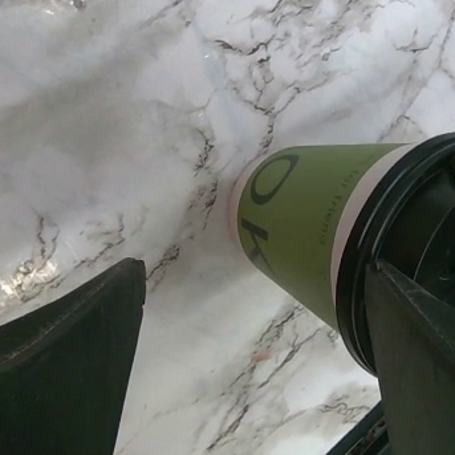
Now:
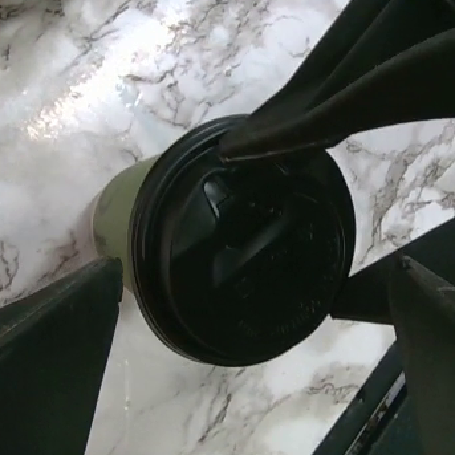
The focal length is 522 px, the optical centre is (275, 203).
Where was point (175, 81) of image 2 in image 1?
[268, 56]
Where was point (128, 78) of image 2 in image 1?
[216, 44]
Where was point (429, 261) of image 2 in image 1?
moved
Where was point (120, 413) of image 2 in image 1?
[135, 415]
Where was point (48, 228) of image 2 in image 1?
[96, 209]
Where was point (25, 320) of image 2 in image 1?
on the gripper
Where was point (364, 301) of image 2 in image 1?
moved
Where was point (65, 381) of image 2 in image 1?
on the gripper
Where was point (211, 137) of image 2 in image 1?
moved
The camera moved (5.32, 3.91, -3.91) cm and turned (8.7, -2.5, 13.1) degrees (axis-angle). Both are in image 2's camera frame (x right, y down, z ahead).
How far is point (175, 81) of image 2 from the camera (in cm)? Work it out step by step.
Same point in image 1: (268, 56)
Lens distortion: small
Corrected for the turn = (268, 56) rotated by (-8.7, 2.5, -13.1) degrees = (267, 141)
Parallax in x = 267 - 175 = 92 px
Pixels from centre = 267 - 275 = -8 px
Depth = (focal length · move right - pixels from centre · move ahead) / parallax = (522 · 5.32 - (-8) · (-3.91)) / 92 = (2777.04 - 31.28) / 92 = 2745.76 / 92 = 29.8 cm
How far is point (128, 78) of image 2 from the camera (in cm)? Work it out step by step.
Same point in image 1: (216, 44)
Lens distortion: small
Corrected for the turn = (216, 44) rotated by (-8.7, 2.5, -13.1) degrees = (216, 141)
Parallax in x = 216 - 128 = 88 px
Pixels from centre = 216 - 275 = -59 px
Depth = (focal length · move right - pixels from centre · move ahead) / parallax = (522 · 5.32 - (-59) · (-3.91)) / 88 = (2777.04 - 230.69) / 88 = 2546.35 / 88 = 28.9 cm
